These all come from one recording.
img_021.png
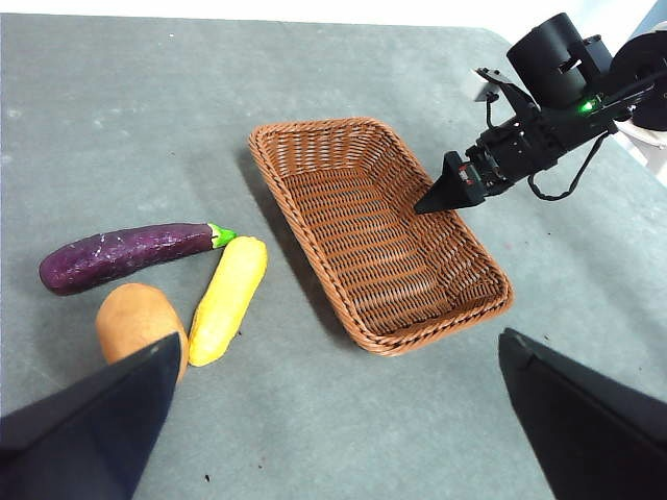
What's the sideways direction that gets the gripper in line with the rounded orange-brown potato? Left
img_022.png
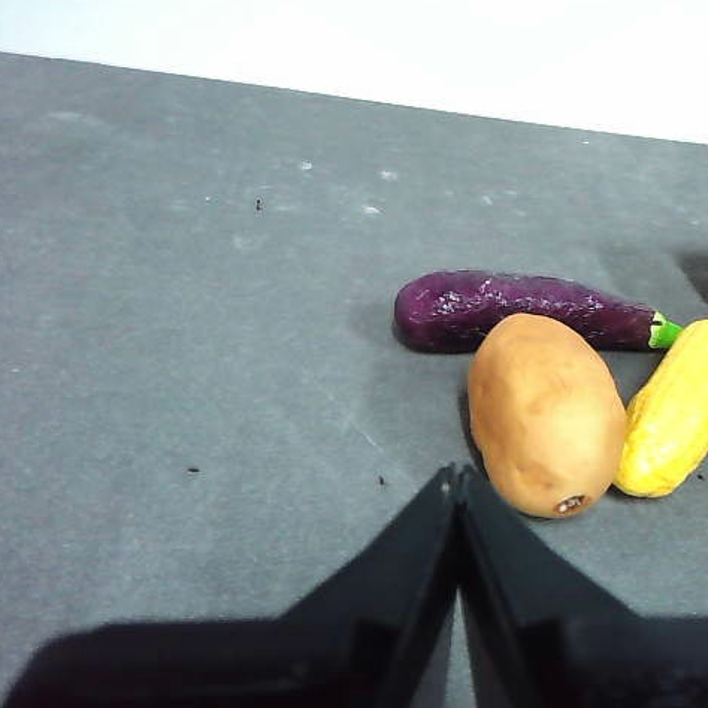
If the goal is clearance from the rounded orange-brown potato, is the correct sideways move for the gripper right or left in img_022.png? Left
